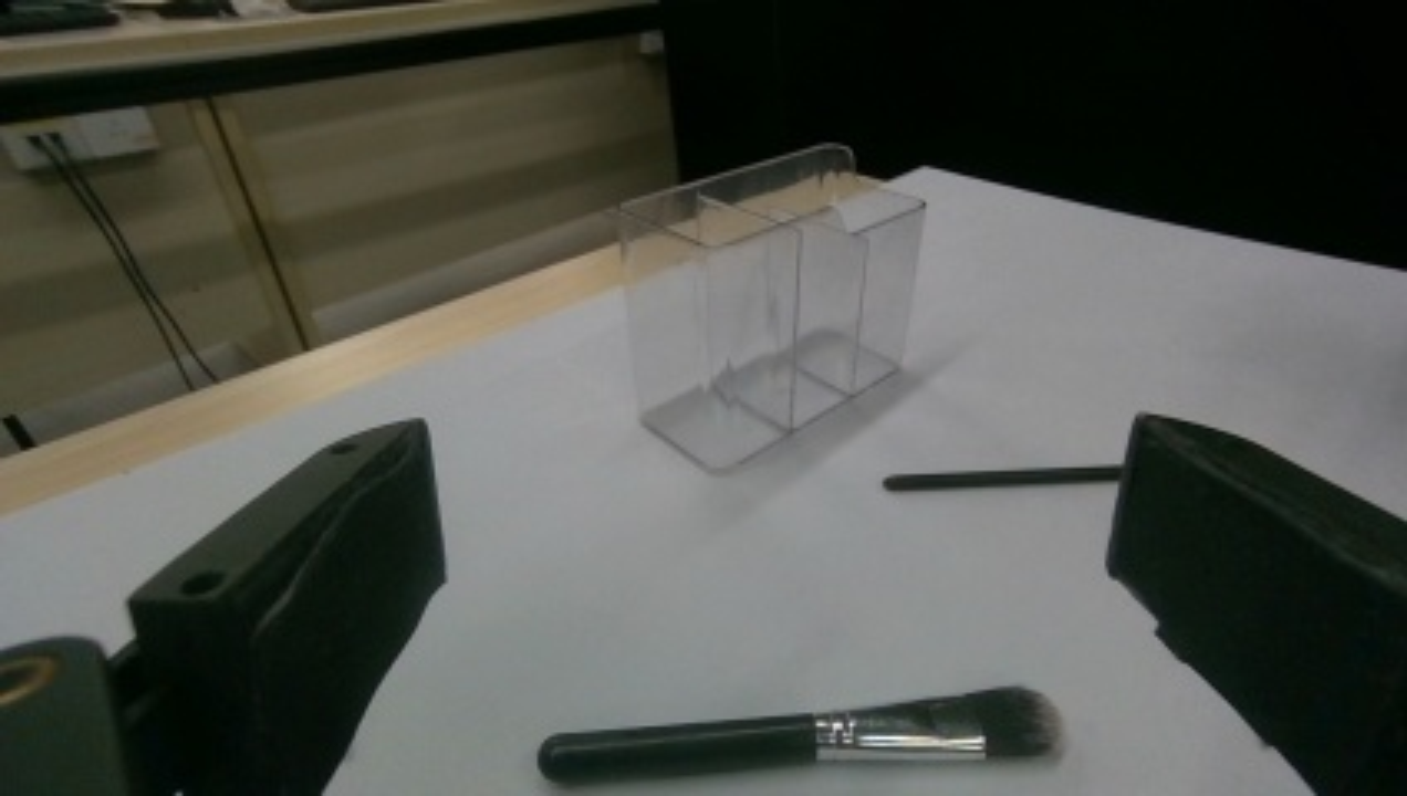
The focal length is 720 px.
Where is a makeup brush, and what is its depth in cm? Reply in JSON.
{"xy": [983, 724], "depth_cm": 19.5}
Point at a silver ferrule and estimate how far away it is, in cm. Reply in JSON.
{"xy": [917, 731], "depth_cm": 19.6}
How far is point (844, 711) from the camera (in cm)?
20.1
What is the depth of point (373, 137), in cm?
132.8
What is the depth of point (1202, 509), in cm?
7.6
